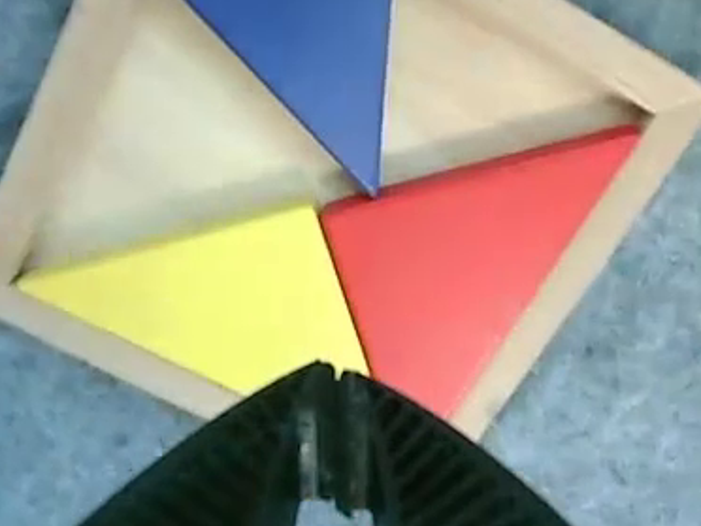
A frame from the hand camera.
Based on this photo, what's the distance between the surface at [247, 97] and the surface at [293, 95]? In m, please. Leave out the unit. 0.014
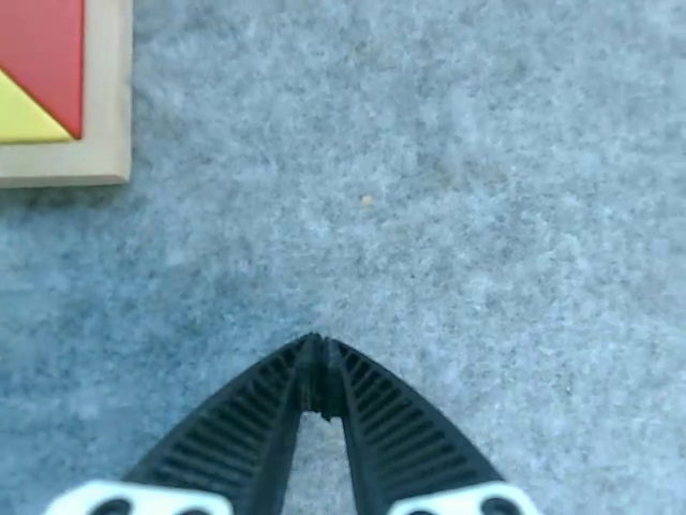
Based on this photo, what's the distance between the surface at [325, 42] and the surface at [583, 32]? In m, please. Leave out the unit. 0.078
